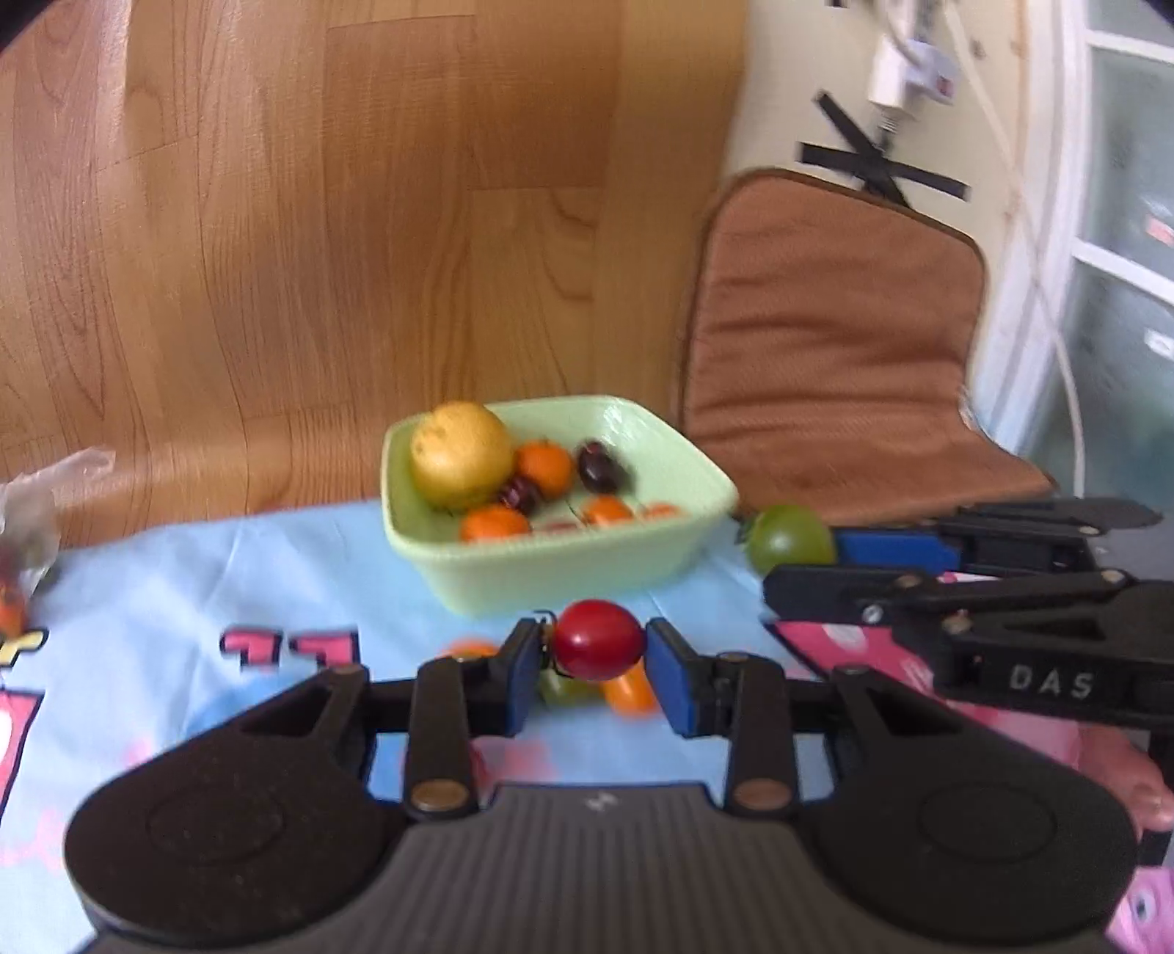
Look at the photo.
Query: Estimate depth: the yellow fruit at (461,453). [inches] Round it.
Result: The yellow fruit at (461,453) sits about 12 inches away.
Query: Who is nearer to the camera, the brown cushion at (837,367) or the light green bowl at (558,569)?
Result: Closer: the light green bowl
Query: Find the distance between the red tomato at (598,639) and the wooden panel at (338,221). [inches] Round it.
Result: My estimate is 11 inches.
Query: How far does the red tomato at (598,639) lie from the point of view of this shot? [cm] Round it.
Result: Roughly 14 centimeters from the viewpoint.
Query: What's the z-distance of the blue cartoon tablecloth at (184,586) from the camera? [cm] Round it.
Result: Roughly 25 centimeters.
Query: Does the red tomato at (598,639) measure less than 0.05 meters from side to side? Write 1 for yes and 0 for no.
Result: 1
